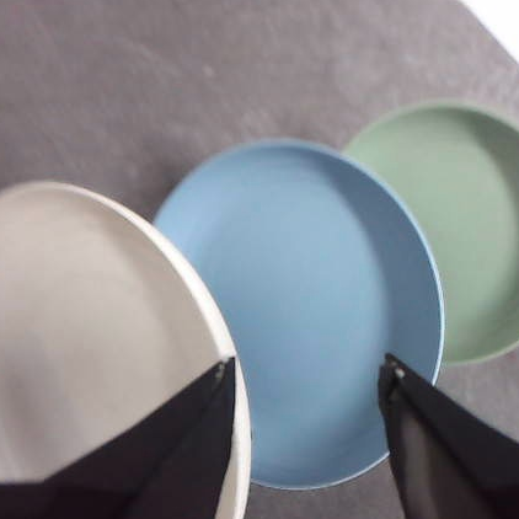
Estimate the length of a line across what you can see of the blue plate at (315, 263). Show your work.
True size: about 18.8 cm
Edge pixels: (256, 142), (378, 462)
Apparent size = sqrt((378 - 256)^2 + (462 - 142)^2) = 342 px
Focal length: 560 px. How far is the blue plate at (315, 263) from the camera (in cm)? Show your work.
Depth = focal length * true size / apparent size = 560 * 18.8 / 342 = 30.8 cm
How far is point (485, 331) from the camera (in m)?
0.415
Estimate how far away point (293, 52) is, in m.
0.662
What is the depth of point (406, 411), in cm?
10.5
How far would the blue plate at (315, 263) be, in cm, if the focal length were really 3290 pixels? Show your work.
Depth = focal length * true size / apparent size = 3290 * 18.8 / 342 = 180.9 cm
